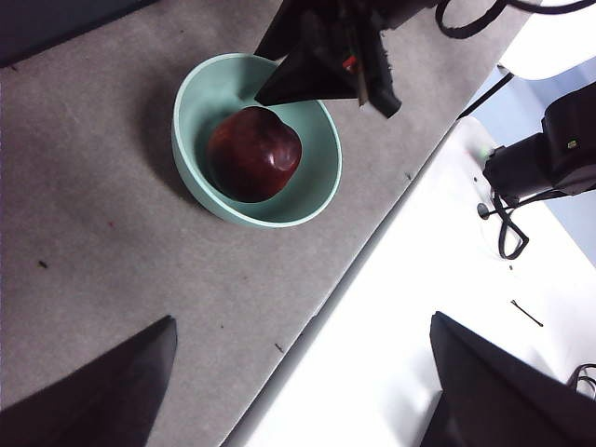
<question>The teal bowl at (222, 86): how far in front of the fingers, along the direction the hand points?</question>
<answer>209 millimetres along the approach axis.</answer>
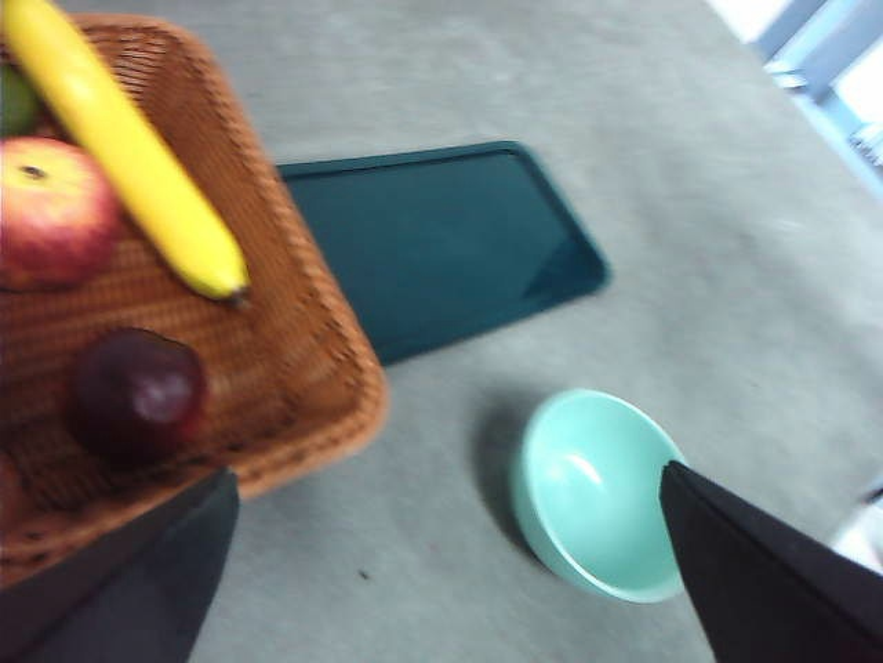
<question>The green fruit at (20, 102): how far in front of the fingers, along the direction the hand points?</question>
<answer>240 millimetres along the approach axis.</answer>
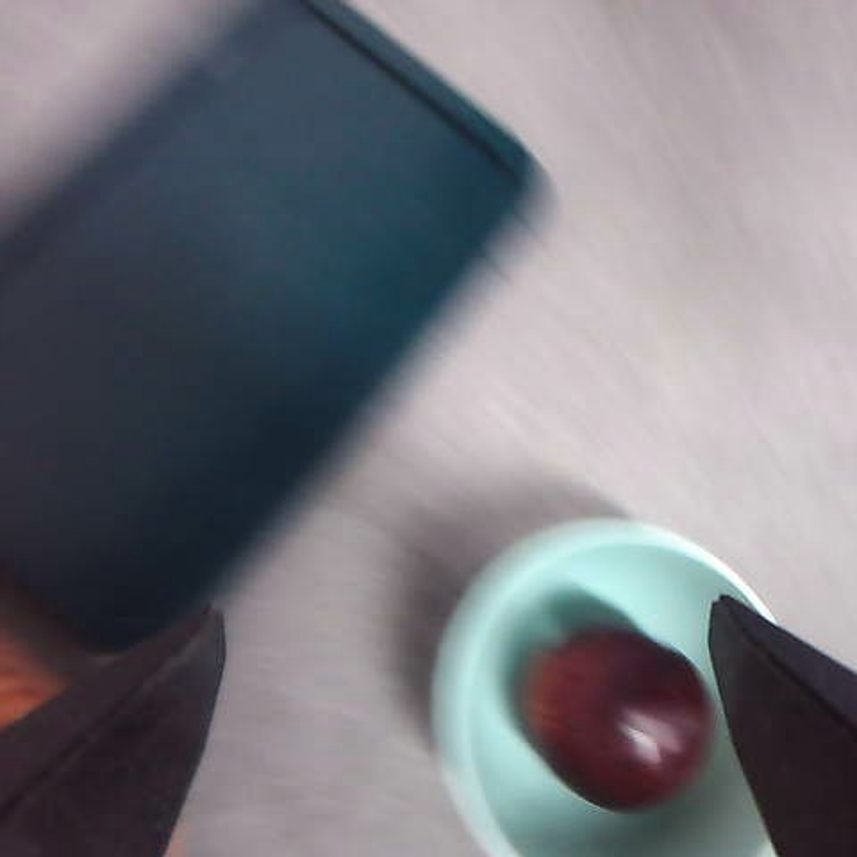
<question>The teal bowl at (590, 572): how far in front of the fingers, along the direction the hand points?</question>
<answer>174 millimetres along the approach axis.</answer>
